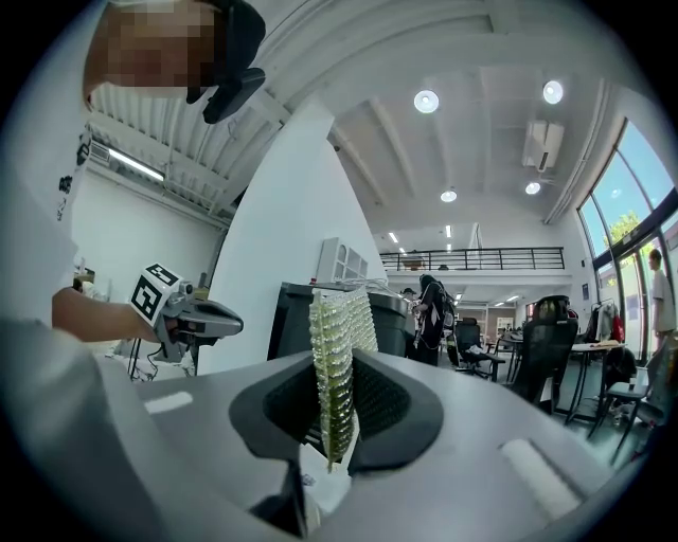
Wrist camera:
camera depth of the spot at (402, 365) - 7.2cm.
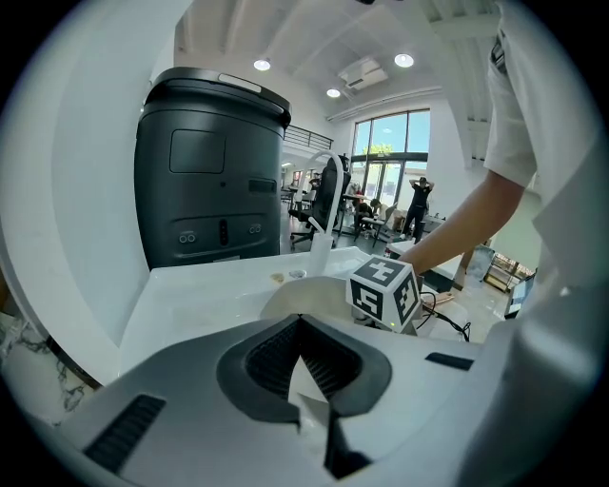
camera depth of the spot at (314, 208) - 150.9cm.
